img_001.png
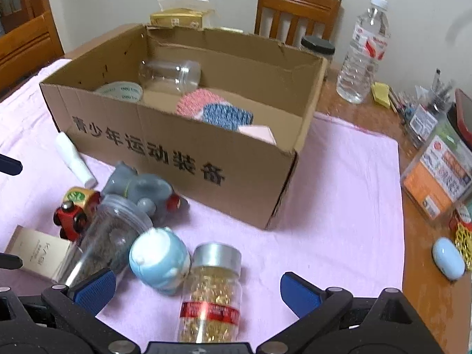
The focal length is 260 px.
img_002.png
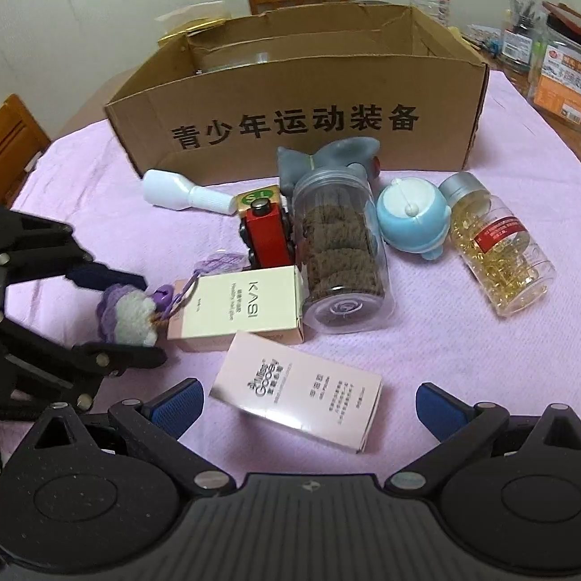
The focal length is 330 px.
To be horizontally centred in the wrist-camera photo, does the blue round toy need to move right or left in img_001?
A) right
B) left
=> A)
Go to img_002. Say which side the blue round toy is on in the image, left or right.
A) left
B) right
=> B)
